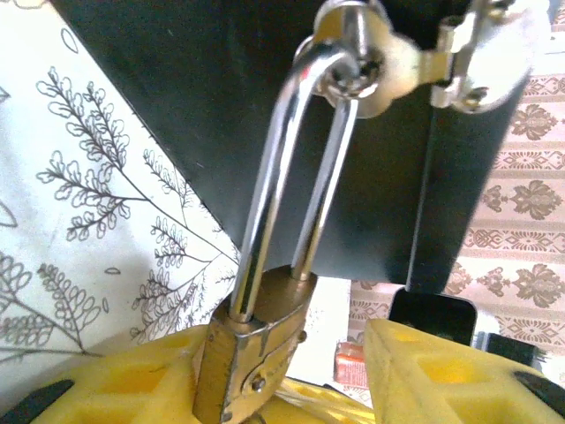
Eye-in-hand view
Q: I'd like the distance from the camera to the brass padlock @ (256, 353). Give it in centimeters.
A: about 7.0 centimeters
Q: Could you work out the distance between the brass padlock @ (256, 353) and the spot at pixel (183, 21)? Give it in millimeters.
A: about 67 millimeters
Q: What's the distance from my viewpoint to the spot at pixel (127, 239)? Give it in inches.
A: about 3.4 inches
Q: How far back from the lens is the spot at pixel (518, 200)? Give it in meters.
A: about 0.580 meters
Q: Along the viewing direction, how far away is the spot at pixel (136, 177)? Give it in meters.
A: about 0.089 meters
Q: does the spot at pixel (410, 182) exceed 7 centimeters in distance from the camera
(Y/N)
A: Y
